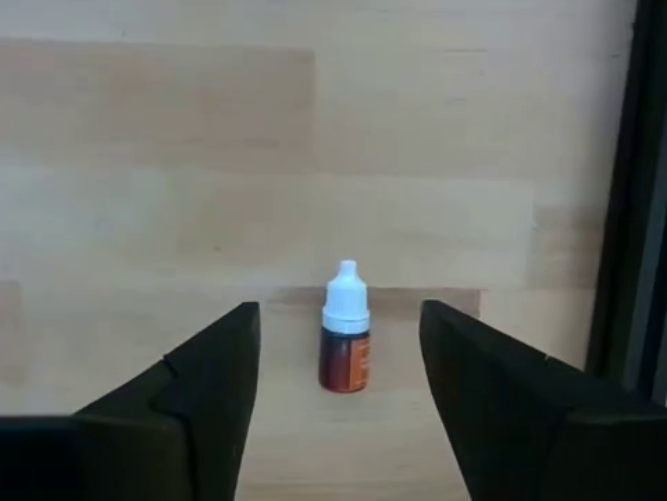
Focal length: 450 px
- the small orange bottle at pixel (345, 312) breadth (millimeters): 17
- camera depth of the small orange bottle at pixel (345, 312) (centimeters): 16.7
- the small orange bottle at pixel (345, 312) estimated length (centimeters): 4.9
